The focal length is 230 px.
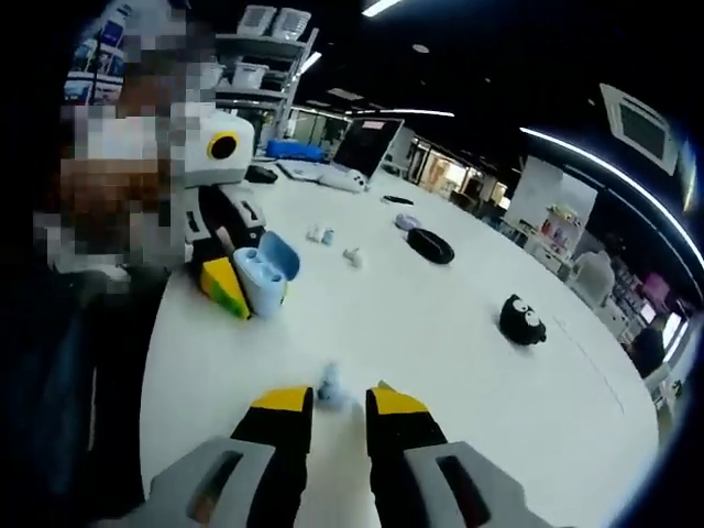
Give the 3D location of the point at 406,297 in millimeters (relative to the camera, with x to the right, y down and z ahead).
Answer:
(66, 20, 237)

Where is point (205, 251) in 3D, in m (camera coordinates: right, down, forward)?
(-0.105, -0.020, 0.153)

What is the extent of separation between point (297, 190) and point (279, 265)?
38.6 cm

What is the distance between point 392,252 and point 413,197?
0.647m

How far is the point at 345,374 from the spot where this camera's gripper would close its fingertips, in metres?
0.019

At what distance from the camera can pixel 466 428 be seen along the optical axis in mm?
118

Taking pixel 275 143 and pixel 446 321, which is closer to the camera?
pixel 446 321

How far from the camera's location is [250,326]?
0.506ft

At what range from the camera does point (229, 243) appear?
176mm

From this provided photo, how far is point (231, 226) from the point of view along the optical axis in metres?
0.186

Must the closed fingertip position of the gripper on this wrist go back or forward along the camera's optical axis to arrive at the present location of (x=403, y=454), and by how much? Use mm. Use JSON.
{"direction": "back", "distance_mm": 74}

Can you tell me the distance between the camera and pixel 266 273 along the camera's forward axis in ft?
0.497

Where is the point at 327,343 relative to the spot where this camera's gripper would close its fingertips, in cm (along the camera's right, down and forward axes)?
(-2.3, -0.9, 3.3)

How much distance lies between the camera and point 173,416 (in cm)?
8.3

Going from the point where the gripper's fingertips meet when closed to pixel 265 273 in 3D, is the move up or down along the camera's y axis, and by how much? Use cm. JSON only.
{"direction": "up", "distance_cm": 5.9}

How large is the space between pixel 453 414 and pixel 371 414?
87 mm

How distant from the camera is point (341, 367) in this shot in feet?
0.480

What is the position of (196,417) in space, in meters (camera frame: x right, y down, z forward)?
(-0.078, 0.074, 0.089)

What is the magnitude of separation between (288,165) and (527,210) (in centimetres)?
498.9

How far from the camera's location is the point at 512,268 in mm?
472

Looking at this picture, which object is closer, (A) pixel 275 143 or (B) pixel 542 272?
(B) pixel 542 272

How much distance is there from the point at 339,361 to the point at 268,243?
0.096 m

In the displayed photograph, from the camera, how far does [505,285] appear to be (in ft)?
1.185

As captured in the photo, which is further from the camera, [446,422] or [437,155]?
[437,155]

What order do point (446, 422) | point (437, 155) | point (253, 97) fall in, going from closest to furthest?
point (446, 422), point (253, 97), point (437, 155)

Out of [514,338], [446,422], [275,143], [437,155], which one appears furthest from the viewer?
[437,155]

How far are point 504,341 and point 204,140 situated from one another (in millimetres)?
360
